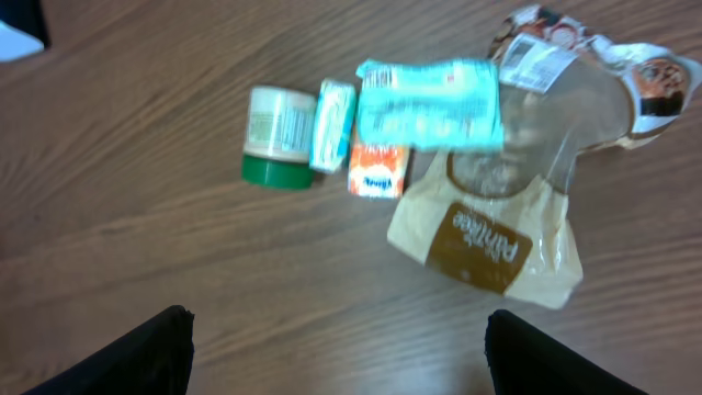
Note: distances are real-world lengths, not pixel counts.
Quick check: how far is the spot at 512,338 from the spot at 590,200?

Straight line: 273 millimeters.

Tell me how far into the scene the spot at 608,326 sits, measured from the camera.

303 millimeters.

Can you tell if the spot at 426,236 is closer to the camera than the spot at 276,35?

yes

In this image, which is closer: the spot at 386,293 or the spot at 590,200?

Going with the spot at 590,200.

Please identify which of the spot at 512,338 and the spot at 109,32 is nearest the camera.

The spot at 512,338, by the look of it.

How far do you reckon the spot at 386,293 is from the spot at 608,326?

Just about 193 millimeters.

